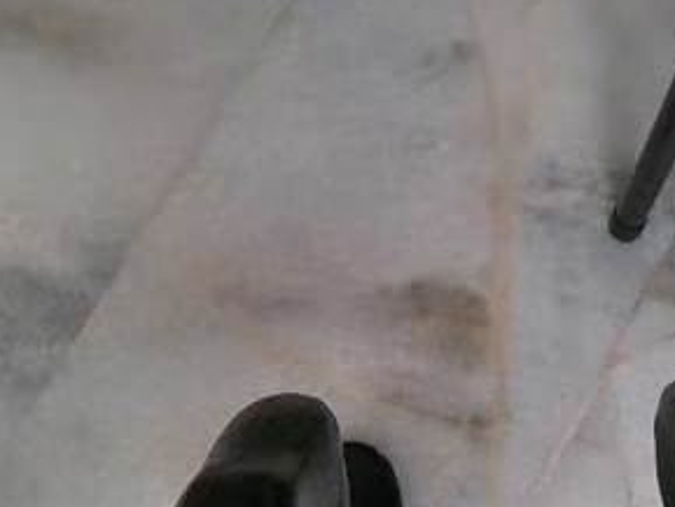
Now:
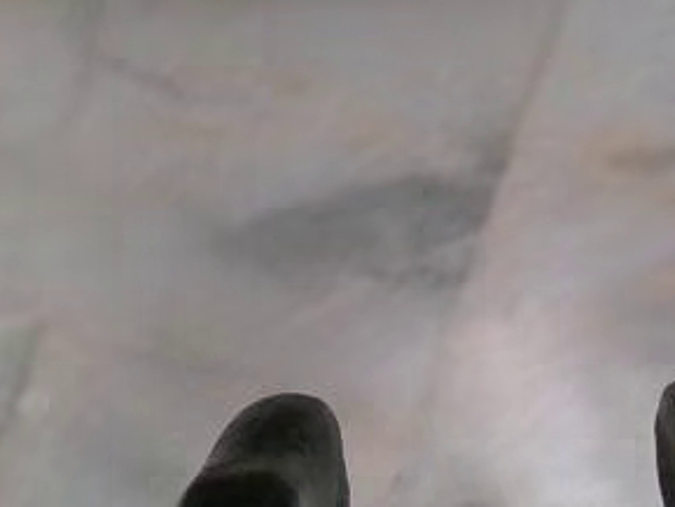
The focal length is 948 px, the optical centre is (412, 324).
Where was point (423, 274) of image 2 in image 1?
[3, 373]
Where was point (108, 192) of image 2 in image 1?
out of view
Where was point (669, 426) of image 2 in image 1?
on the gripper
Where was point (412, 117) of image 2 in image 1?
[30, 208]
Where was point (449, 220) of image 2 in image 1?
[41, 324]
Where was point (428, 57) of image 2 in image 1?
[62, 147]
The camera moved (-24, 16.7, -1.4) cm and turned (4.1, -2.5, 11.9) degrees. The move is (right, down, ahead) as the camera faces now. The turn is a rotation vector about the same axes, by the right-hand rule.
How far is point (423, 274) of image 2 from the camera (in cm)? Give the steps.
Same point in image 1: (3, 373)
Lens distortion: small
Without the rotation = (3, 373) rotated by (-4.1, 2.5, -11.9) degrees = (73, 518)
Parallax in x = 73 − 423 = -350 px
Pixels from centre = 73 − 412 = -339 px
Depth = (focal length × move right − pixels from centre × move ahead) ÷ parallax = (948 × (-24) − (-339) × (-1.4)) ÷ (-350) = (-22752 − 474.6) ÷ (-350) = -23226.6 ÷ (-350) = 66.4 cm
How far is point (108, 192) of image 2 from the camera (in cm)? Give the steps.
Same point in image 1: out of view, so can't triangulate
Depth by eye ≈ 67.8 cm
